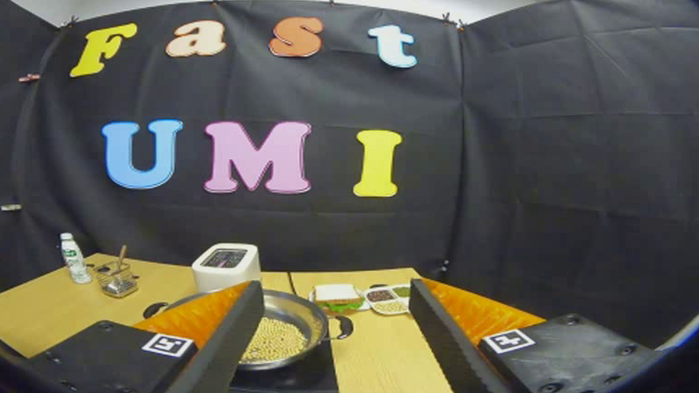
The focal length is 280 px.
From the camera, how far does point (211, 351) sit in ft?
0.232

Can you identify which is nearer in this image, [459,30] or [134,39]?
[134,39]

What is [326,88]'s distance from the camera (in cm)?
94.5

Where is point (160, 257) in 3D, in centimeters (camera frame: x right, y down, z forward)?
(-76.5, 29.5, 90.6)

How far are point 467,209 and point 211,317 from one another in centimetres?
109.2

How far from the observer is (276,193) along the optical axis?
96.5 centimetres

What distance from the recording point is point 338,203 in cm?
101.4

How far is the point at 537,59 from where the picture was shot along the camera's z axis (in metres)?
0.669

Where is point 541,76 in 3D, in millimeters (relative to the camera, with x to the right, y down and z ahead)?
(686, -463, 677)

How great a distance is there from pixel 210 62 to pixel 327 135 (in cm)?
57.2

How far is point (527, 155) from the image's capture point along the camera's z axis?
798 mm

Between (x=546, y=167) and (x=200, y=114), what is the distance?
1.232m

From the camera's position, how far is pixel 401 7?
0.954 m

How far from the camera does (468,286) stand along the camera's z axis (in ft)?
3.322

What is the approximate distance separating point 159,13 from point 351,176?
1142 millimetres

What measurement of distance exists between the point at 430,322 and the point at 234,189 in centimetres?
94.3

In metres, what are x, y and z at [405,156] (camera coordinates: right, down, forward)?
(0.215, -0.173, 1.039)

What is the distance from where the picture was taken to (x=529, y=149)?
2.585 feet

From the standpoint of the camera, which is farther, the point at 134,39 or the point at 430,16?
the point at 430,16

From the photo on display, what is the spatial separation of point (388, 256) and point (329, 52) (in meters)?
0.938
